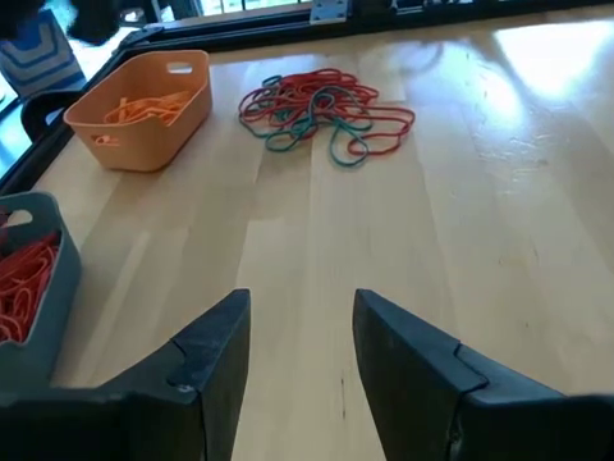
The orange basket near (x=133, y=146) width? -> 6.3 inches
Identify whichever of the orange basket near (x=133, y=146) and the slate blue basket near (x=14, y=369) lies farther from the camera. -> the orange basket
Measure the orange basket near (x=133, y=146) to the slate blue basket near (x=14, y=369), straight line. -> 8.6 inches
